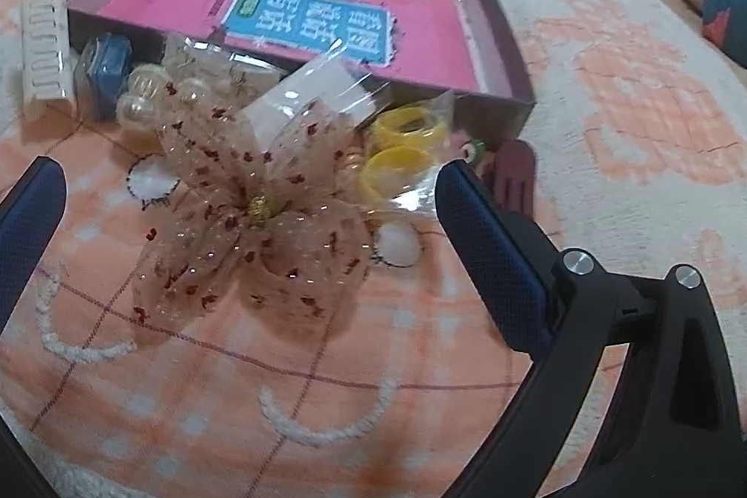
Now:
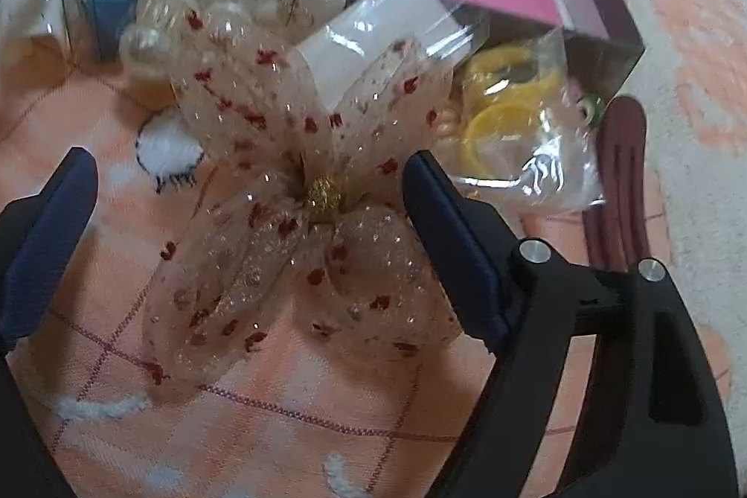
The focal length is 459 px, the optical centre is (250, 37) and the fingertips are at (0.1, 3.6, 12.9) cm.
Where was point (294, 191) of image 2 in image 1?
[238, 204]
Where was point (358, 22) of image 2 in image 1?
[288, 92]
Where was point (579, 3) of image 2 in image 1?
[494, 69]
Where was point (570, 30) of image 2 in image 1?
[469, 92]
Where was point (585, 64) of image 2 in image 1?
[481, 118]
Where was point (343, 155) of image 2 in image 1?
[272, 179]
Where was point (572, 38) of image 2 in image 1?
[462, 98]
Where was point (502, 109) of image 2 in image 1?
[394, 151]
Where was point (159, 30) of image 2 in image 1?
[145, 98]
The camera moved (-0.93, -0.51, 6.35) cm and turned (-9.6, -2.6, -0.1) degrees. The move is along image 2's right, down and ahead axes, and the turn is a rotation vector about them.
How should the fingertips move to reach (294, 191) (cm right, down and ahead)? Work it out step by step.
In image 1: (238, 204)
Lens distortion: small
Corrected for the turn = (238, 204) rotated by (9.6, 2.6, 0.1) degrees = (259, 121)
Parallax in y = 121 − 191 = -70 px
Pixels from centre = 121 − 37 = 84 px
Depth = (focal length × move down − pixels from centre × move ahead) ÷ parallax = (459 × (-0.51) − 84 × 6.35) ÷ (-70) = (-234.09 − 533.4) ÷ (-70) = -767.49 ÷ (-70) = 11.0 cm
Right of the camera ≈ 1.1 cm
Down from the camera ≈ 3.9 cm
Offset = (right, down, depth) − fingertips = (1.1, 3.9, 11.0) − (0.1, 3.6, 12.9) = (1.0, 0.3, -1.9) cm
Between the fingers? yes
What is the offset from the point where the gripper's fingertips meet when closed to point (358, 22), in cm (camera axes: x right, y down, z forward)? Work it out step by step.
In image 1: (288, 92)
Lens distortion: small
Corrected for the turn = (288, 92) rotated by (9.6, 2.6, 0.1) degrees = (309, 15)
Parallax in x = 309 − 358 = -49 px
Pixels from centre = 309 − 250 = 59 px
Depth = (focal length × move right − pixels from centre × move ahead) ÷ parallax = (459 × (-0.93) − 59 × 6.35) ÷ (-49) = (-426.87 − 374.65) ÷ (-49) = -801.52 ÷ (-49) = 16.4 cm
Right of the camera = (x − centre x) × depth ÷ focal length = (358 − 250) × 16.4 ÷ 459 = 3.9 cm
Down from the camera = (y − centre y) × depth ÷ focal length = (22 − 37) × 16.4 ÷ 459 = -0.5 cm
Offset = (right, down, depth) − fingertips = (3.9, -0.5, 16.4) − (0.1, 3.6, 12.9) = (3.8, -4.1, 3.5) cm
Between the fingers? no
